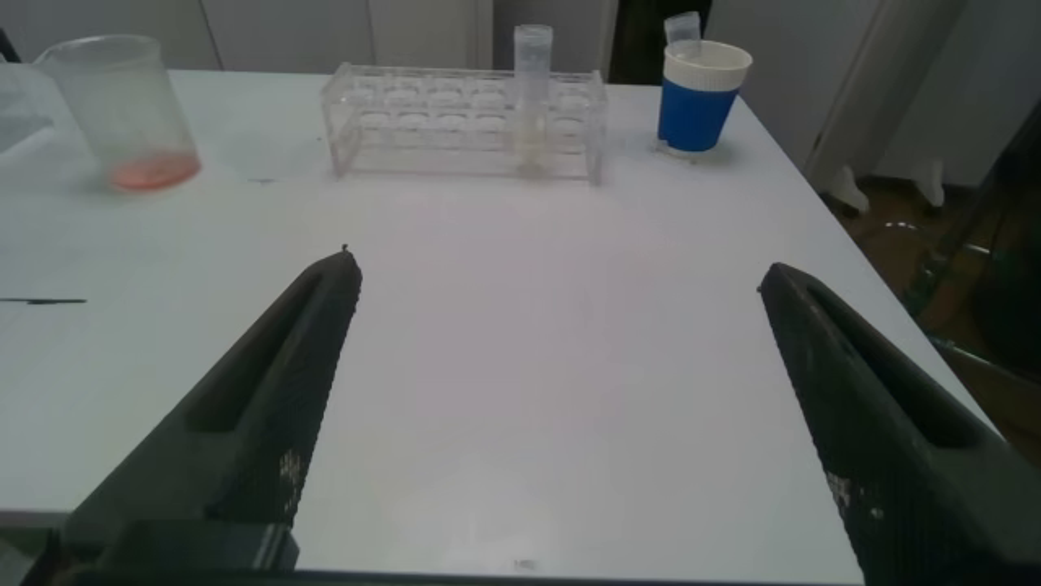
(1) How long is it, the blue-banded paper cup at x=703, y=80? I need it in cm. Digits only.
Solution: 10.4
(2) Please work out how wide the blue-banded paper cup at x=703, y=80 is. I need it in cm. Digits only.
Solution: 6.2
(3) How far away does the blue-banded paper cup at x=703, y=80 sit from the point where this was shot? I need it in cm. Digits only.
Solution: 46.0
